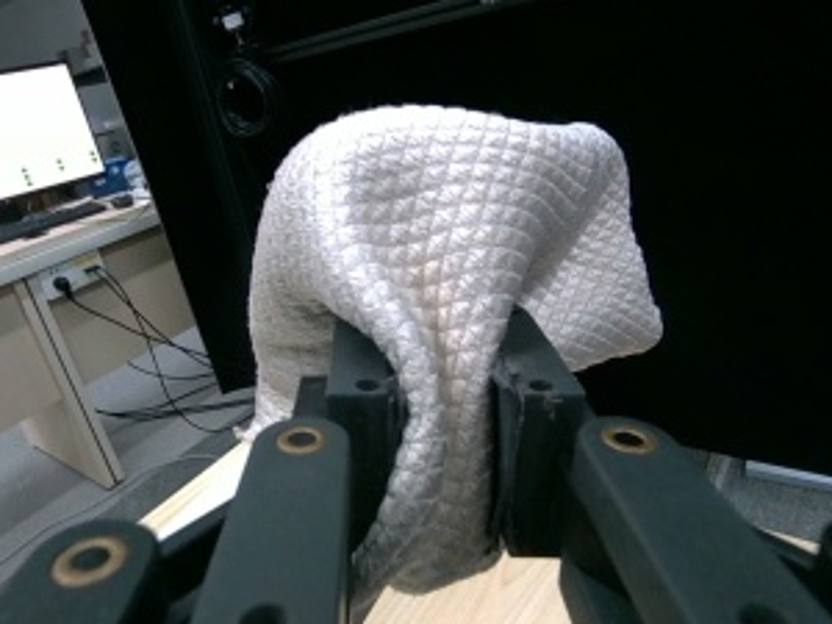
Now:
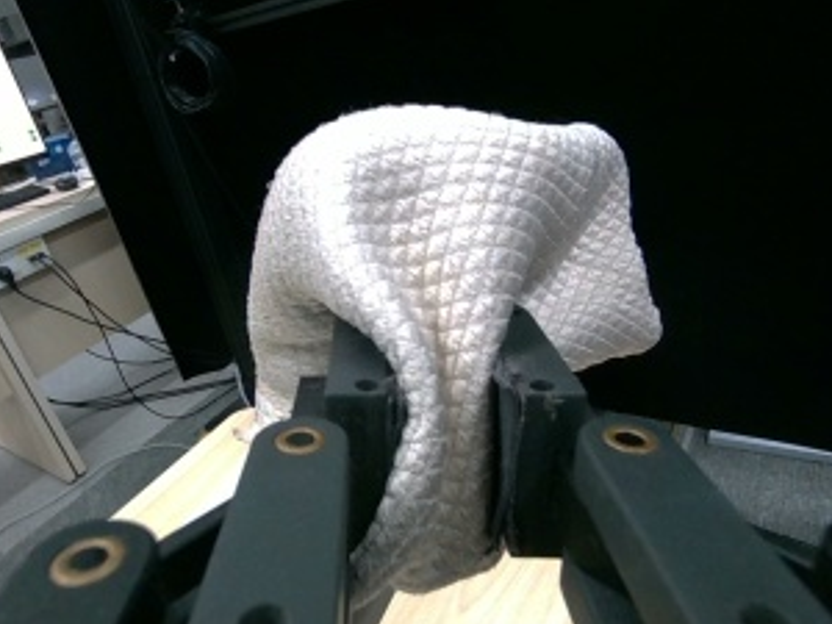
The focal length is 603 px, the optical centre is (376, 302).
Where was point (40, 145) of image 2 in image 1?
[99, 166]
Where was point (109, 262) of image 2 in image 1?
[158, 275]
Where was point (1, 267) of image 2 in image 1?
[59, 277]
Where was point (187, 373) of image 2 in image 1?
[226, 386]
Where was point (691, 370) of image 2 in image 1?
[728, 397]
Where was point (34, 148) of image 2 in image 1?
[94, 168]
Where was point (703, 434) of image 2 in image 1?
[740, 465]
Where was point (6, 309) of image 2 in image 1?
[61, 317]
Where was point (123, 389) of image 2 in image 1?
[165, 401]
